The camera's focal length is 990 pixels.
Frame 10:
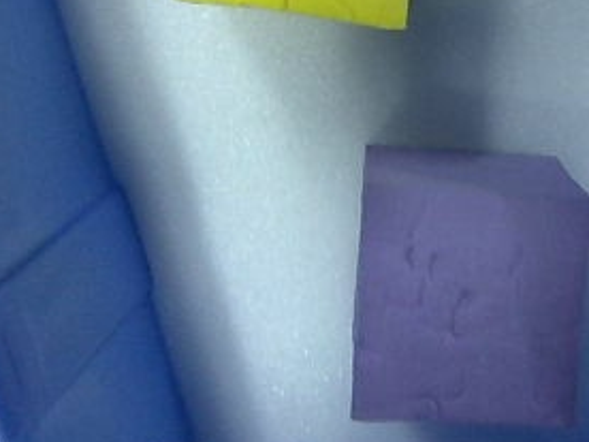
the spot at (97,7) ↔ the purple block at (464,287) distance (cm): 14.1
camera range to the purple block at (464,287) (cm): 23.8
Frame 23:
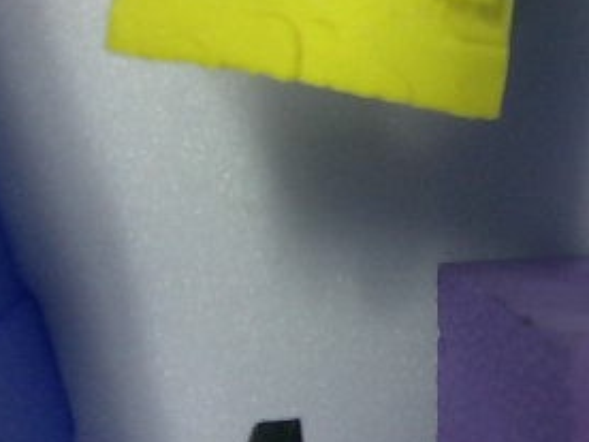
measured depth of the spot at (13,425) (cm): 20.4
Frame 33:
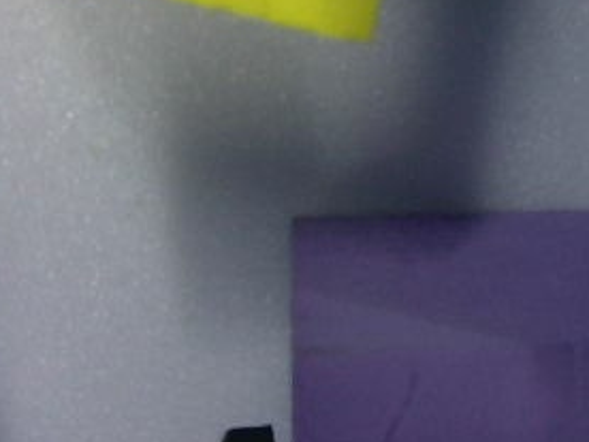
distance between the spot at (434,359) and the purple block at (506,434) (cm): 1.4
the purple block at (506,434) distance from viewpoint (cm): 12.9
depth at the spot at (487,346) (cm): 12.8
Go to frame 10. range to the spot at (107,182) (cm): 31.1
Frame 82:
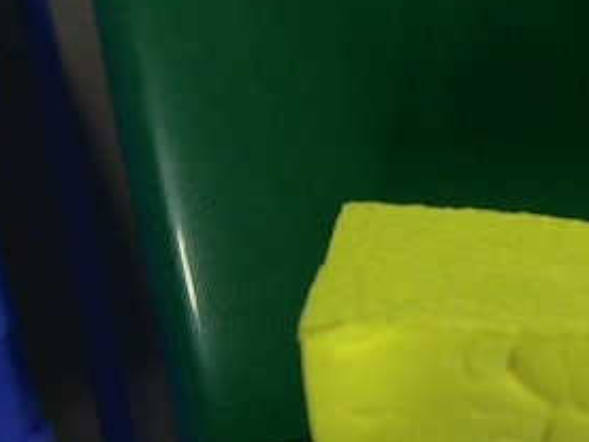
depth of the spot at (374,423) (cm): 13.8
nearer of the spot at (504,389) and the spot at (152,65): spot at (504,389)
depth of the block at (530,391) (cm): 13.3
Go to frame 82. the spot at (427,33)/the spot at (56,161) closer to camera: spot at (427,33)
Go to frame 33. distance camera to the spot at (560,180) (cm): 17.8
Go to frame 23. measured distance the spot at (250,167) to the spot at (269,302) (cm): 2.9
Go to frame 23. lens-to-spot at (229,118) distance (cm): 20.1
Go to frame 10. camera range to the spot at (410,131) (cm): 29.7
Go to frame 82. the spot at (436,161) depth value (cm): 26.4
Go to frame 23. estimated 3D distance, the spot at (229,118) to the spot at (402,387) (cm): 6.7
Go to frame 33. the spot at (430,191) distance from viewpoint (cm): 18.0
